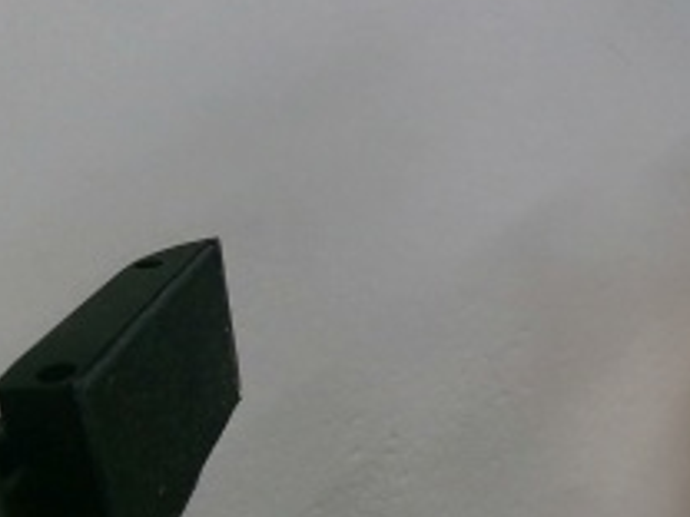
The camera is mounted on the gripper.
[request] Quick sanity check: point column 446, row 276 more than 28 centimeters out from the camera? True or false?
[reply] False
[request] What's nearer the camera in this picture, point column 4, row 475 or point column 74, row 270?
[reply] Point column 4, row 475
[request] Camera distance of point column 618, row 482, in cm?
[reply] Approx. 15.5 centimeters
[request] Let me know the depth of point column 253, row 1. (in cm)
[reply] Approx. 22.4 centimeters
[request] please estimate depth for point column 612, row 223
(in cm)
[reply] Approx. 18.2 centimeters
